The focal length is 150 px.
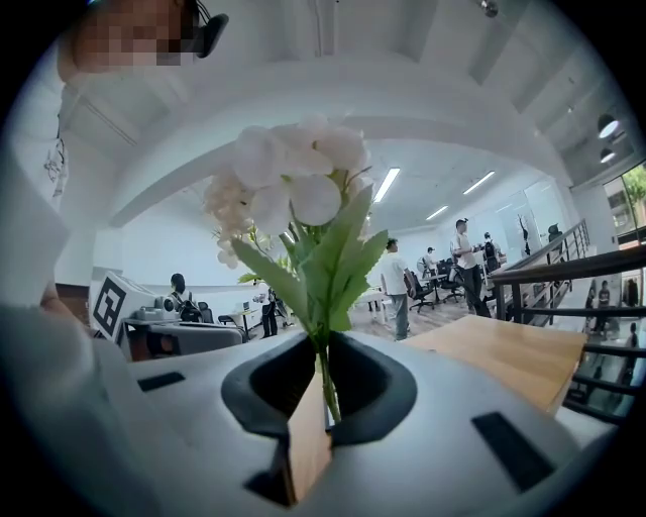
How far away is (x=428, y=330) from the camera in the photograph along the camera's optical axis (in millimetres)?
2103

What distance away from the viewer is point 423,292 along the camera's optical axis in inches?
128.43

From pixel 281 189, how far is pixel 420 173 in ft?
15.96

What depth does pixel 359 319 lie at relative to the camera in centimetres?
376.7

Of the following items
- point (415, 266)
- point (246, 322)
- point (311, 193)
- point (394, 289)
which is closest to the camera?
point (311, 193)

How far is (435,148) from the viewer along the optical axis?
2.57 m

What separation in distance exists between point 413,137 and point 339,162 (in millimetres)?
1385

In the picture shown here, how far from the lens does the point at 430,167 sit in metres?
3.21

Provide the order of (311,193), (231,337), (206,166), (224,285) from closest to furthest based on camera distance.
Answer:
1. (311,193)
2. (231,337)
3. (206,166)
4. (224,285)

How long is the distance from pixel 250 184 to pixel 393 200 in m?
5.70

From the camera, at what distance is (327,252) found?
0.09 m

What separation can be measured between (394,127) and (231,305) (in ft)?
14.72

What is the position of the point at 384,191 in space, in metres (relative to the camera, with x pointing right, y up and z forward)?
(1.266, 1.325, 2.888)

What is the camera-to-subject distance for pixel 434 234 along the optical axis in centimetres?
542.6

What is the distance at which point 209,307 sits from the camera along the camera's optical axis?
2.77 m

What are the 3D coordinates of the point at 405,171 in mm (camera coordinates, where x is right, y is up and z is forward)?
(2134, 2182, 3370)

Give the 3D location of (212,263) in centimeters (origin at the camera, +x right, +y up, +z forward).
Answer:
(-255.8, -17.5, 309.6)

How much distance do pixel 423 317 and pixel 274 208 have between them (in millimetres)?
3622

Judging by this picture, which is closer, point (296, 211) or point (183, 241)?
point (296, 211)

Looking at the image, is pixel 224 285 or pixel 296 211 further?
pixel 224 285

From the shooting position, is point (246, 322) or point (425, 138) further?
point (246, 322)

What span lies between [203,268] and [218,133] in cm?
298.8

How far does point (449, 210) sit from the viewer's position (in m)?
4.69
